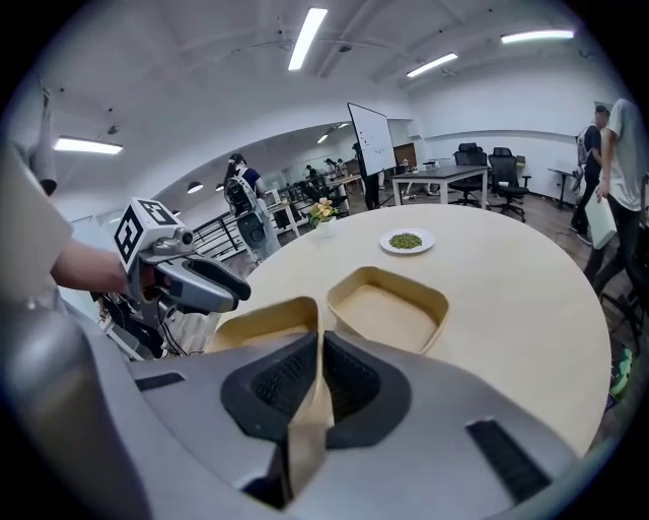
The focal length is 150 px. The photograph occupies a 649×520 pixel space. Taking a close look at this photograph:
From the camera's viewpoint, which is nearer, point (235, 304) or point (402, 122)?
point (235, 304)

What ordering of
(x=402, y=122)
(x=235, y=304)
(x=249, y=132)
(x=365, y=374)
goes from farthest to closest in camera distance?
(x=402, y=122)
(x=249, y=132)
(x=235, y=304)
(x=365, y=374)

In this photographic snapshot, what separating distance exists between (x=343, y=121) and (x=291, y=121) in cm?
137.3

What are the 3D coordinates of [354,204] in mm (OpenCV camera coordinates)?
(783, -1398, 3928)

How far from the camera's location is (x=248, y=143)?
2682mm

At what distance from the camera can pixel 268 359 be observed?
66 millimetres

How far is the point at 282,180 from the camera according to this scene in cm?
396.4

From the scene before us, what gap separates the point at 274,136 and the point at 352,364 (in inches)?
161.27

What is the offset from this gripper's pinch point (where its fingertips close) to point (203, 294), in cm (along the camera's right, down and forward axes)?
(-12.2, -1.4, 2.8)

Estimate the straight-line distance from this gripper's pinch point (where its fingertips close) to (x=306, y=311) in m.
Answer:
0.04

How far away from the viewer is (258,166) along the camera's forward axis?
357.1cm

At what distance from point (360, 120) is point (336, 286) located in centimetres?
221.9

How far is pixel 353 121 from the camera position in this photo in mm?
1460

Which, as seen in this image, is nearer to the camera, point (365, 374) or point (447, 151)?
point (365, 374)

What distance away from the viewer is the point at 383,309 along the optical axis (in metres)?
0.25

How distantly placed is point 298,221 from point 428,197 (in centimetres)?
327.5

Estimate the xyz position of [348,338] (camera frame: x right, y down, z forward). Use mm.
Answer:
(15, 54, 94)

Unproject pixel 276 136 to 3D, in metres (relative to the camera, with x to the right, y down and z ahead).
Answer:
(-1.127, -2.775, 2.902)

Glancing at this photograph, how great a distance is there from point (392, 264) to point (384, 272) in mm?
100

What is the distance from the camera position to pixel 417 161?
448.9 cm

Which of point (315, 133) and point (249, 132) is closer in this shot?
point (249, 132)

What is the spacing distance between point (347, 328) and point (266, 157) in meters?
4.64

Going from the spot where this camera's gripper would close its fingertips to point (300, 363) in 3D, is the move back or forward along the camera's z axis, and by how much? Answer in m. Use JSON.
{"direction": "back", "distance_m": 0.024}

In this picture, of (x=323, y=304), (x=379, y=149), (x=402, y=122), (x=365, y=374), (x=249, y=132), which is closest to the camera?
(x=365, y=374)

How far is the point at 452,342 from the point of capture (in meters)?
0.16

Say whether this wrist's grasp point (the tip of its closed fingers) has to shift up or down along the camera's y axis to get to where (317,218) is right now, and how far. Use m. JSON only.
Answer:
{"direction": "up", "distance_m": 0.206}

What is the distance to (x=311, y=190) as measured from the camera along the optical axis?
292.9cm
